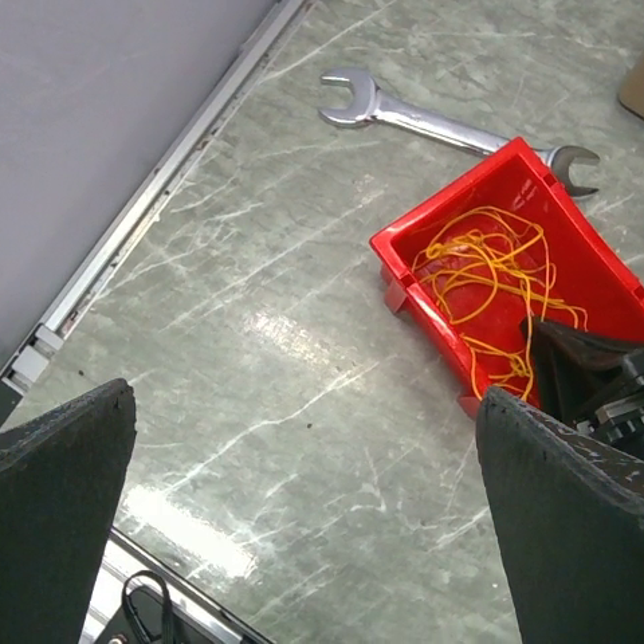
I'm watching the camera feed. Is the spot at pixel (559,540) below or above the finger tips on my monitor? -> below
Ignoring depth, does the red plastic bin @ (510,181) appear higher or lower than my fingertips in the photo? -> higher
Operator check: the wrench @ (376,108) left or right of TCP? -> right
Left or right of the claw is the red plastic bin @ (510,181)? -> right
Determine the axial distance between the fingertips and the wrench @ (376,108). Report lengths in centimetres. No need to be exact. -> 33 cm
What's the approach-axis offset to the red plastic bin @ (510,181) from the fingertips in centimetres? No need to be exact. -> 24 cm
